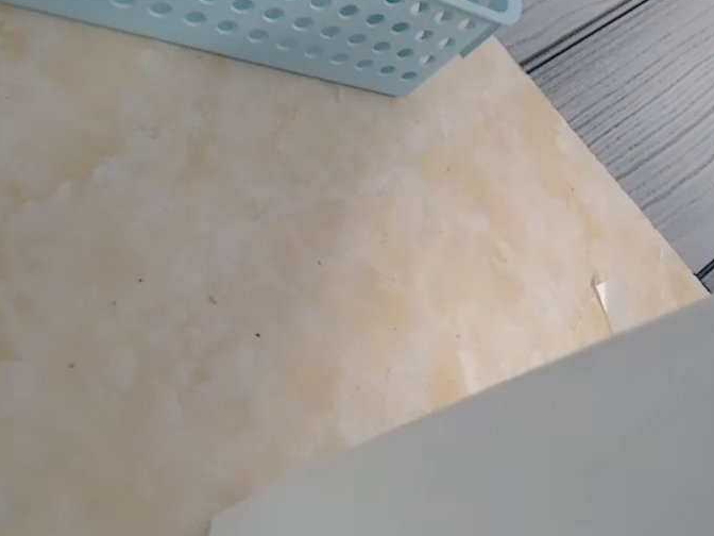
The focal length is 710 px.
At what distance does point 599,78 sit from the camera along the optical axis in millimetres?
539

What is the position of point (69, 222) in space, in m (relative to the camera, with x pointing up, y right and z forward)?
(0.015, -0.104, 0.271)

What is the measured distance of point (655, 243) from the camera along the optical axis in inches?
20.38

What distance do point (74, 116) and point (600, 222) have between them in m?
0.34

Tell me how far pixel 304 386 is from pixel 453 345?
0.308ft

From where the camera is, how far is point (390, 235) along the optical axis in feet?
1.20

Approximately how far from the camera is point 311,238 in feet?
1.09

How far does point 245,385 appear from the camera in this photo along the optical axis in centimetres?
29.0

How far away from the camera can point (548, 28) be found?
53.0cm

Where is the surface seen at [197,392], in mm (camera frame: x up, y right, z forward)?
(-46, -59, 276)

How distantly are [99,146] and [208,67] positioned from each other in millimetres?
69

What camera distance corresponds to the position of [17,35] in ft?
0.93

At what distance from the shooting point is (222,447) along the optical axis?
0.28 meters

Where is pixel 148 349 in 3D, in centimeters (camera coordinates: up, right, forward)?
(-2.9, -7.6, 27.2)

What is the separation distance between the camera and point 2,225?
0.26m
